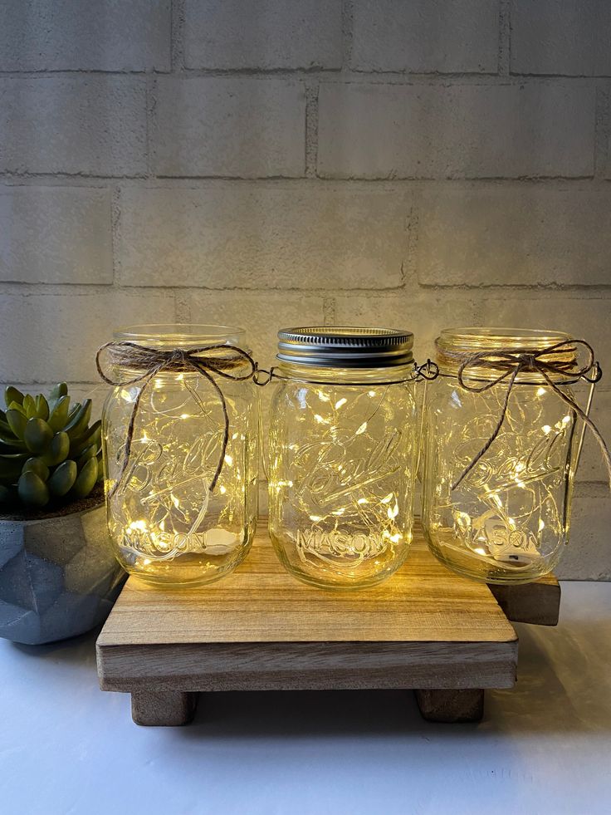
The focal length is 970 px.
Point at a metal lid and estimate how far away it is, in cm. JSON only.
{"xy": [346, 346], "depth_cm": 47.0}
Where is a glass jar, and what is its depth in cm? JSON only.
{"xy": [344, 454], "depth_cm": 52.0}
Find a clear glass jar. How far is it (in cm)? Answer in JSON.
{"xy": [182, 459], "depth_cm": 53.4}
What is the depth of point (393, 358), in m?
0.481
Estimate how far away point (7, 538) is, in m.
0.514
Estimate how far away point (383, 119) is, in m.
0.578
